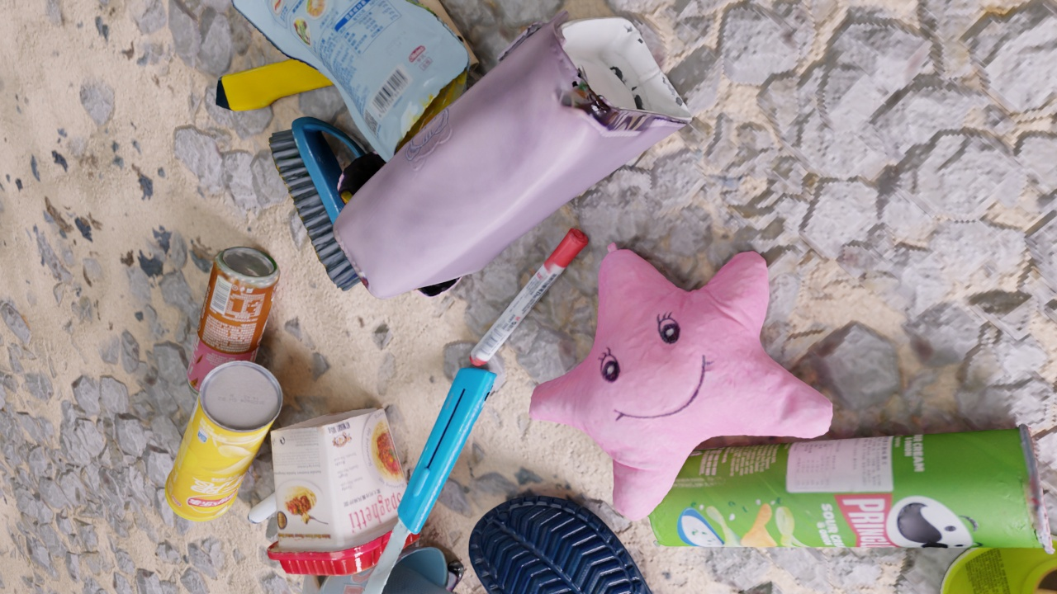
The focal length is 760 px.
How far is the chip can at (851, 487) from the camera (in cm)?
49.0
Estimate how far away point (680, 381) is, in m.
0.475
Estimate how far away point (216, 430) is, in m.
0.684
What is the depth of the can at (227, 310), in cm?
70.7
